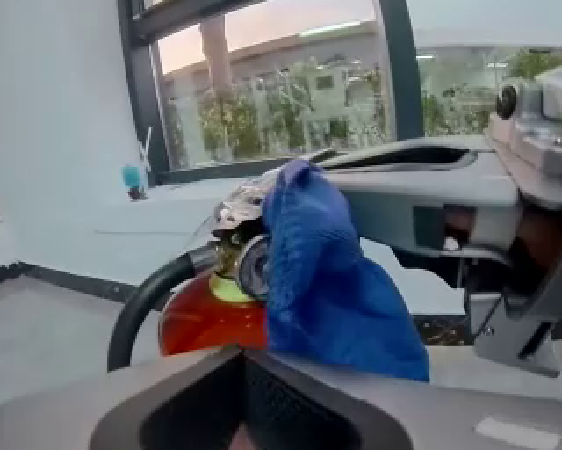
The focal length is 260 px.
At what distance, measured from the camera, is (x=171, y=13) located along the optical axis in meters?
0.764

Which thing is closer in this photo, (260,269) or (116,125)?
(260,269)

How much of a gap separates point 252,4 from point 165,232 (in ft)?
2.764

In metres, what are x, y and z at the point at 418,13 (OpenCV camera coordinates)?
(0.437, -0.622, 0.641)

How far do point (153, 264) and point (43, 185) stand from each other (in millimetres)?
665

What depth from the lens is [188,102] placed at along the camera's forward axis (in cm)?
95.4

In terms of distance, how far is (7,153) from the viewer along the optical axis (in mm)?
875

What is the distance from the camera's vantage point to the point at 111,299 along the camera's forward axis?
2.935 feet

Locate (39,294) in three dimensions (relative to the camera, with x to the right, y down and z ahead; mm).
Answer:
(-1132, 347, 934)

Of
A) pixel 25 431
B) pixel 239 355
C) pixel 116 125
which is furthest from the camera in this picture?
pixel 116 125

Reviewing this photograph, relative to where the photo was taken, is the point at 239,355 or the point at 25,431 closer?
the point at 25,431

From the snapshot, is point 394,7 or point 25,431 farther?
point 394,7

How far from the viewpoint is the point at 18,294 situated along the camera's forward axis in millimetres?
925

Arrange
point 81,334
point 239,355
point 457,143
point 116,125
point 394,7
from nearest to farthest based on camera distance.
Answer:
point 239,355 → point 457,143 → point 394,7 → point 81,334 → point 116,125

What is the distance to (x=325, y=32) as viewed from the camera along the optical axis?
0.758m

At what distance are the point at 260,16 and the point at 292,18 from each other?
11.4 centimetres

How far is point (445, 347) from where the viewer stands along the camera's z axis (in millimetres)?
593

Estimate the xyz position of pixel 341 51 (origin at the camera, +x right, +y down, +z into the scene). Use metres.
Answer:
(0.210, -0.551, 0.767)

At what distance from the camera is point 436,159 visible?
5.71 inches

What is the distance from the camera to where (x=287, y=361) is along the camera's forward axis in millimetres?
94

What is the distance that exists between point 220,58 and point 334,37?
1.357 feet

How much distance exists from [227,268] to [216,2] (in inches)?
39.16

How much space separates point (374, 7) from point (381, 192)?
89.5 centimetres
